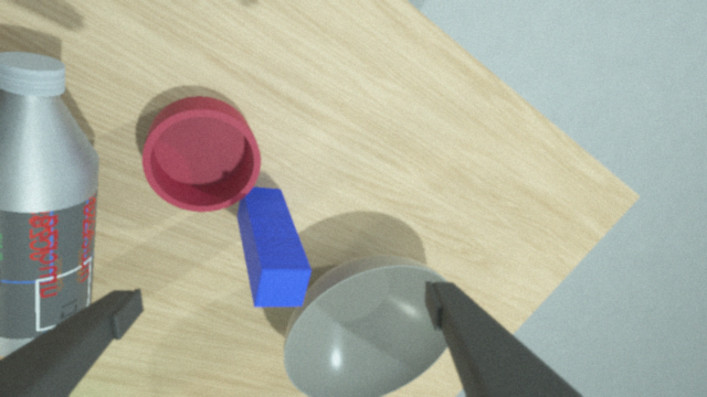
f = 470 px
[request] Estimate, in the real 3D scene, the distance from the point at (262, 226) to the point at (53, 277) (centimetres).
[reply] 12.1 cm
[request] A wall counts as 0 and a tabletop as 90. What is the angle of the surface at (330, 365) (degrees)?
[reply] 35°
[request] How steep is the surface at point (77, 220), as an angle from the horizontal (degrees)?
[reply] 52°
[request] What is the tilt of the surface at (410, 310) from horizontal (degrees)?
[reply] 48°
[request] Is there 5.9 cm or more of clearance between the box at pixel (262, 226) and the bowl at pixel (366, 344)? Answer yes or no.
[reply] no
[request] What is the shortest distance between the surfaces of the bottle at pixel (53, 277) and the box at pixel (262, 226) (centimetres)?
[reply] 9.0 cm
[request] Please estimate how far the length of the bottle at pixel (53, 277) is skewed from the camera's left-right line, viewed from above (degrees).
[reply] 73°
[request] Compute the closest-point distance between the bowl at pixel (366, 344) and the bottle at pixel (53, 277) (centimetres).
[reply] 13.5 cm
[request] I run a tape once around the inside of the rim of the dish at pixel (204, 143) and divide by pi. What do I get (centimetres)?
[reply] 6.3 cm
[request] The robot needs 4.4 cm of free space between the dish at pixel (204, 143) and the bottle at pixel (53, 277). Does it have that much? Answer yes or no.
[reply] no
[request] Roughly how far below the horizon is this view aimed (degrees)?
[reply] 55°
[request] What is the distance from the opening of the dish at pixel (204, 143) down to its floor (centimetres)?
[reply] 2.5 cm
